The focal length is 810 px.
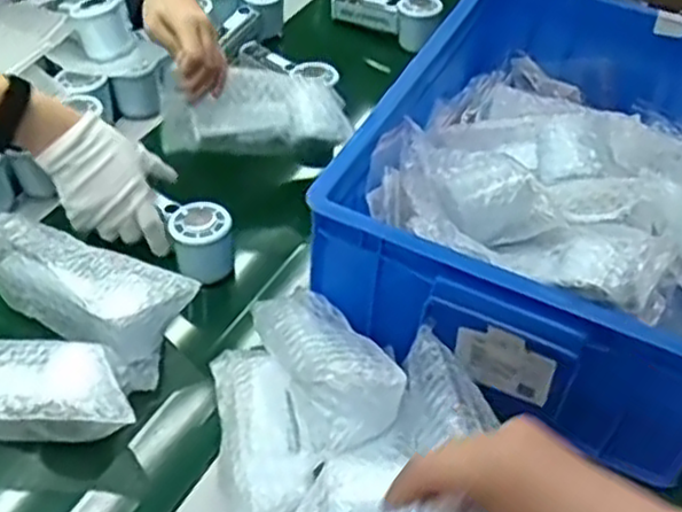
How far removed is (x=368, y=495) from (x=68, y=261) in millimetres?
337

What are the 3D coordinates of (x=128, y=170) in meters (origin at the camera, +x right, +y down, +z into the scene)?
(-0.195, -0.078, 0.744)

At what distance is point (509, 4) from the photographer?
2.978 feet

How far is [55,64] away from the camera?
88.8 centimetres

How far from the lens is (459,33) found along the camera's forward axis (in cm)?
88.6

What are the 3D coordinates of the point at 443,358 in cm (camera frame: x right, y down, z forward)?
(7.5, 7.6, 60.0)

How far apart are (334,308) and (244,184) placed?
1.316 feet

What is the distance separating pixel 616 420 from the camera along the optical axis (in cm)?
64.1

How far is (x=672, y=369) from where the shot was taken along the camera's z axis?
566 millimetres

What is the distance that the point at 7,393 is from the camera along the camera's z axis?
2.033 feet

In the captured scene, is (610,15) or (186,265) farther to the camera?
(610,15)

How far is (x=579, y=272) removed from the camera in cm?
57.0

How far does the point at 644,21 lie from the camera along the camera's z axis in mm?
861

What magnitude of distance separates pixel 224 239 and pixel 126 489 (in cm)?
23.4

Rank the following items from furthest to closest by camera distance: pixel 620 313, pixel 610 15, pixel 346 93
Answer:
pixel 346 93 > pixel 610 15 > pixel 620 313

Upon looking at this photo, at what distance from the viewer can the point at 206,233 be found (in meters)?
0.740

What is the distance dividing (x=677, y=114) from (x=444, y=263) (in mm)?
468

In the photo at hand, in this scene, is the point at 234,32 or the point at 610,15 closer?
the point at 610,15

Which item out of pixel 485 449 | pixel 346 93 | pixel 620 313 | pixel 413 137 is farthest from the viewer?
pixel 346 93

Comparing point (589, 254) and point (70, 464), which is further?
point (70, 464)

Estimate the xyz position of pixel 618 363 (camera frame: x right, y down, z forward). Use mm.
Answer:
(201, 78, 591)

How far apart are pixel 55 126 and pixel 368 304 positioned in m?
0.318

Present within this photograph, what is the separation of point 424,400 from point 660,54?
511 millimetres
